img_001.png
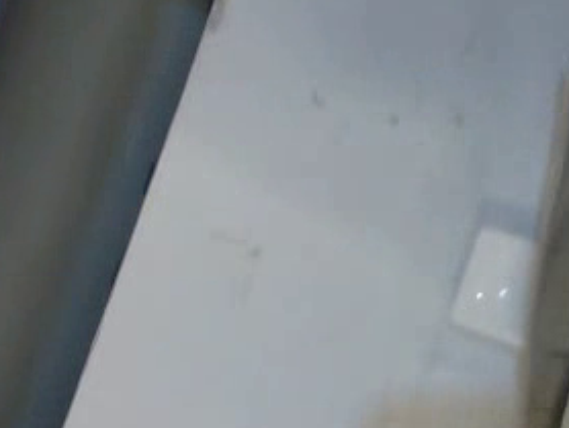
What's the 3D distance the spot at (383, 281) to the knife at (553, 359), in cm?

Close to 5.9 centimetres.

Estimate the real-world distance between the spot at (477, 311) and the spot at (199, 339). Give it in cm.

The distance is about 9.5 centimetres.

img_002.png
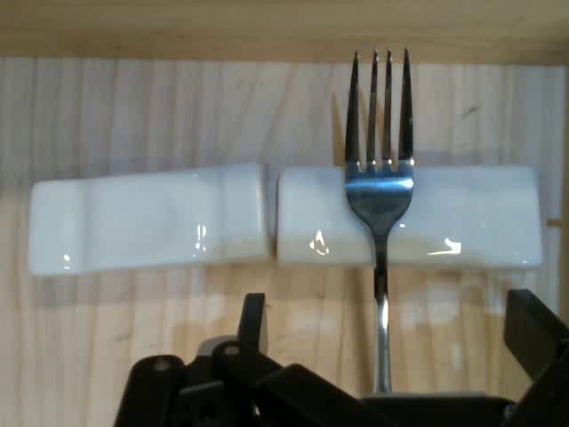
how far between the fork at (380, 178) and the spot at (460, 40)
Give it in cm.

It comes to 6.4 centimetres.

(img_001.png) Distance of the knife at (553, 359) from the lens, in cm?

Roughly 35.8 centimetres.

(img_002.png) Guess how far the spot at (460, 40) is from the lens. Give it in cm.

Close to 21.4 centimetres.

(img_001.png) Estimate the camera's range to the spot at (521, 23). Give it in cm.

37.9 centimetres, roughly.

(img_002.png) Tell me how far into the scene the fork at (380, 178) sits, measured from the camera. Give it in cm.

21.0 centimetres from the camera.

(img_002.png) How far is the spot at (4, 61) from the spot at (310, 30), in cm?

15.4 centimetres or so.

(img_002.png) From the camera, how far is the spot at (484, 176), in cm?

The camera is 21.7 centimetres from the spot at (484, 176).

